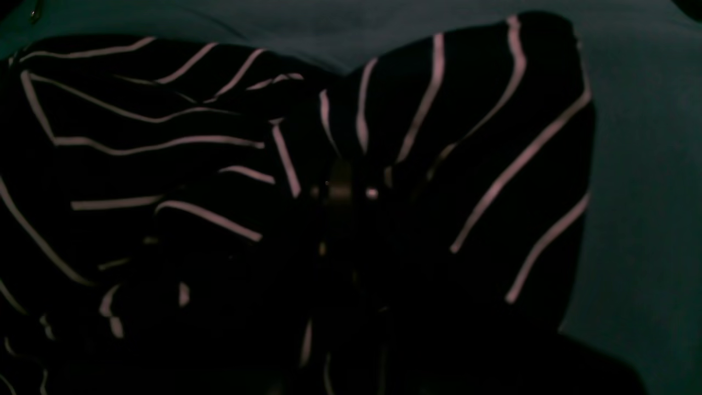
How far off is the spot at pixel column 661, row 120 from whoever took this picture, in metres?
0.18
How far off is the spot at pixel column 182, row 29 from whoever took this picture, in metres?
0.23
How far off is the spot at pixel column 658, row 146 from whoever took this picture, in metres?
0.17
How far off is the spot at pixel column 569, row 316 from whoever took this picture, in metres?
0.15
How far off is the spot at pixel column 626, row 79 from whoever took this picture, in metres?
0.18
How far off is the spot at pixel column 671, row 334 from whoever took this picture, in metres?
0.15
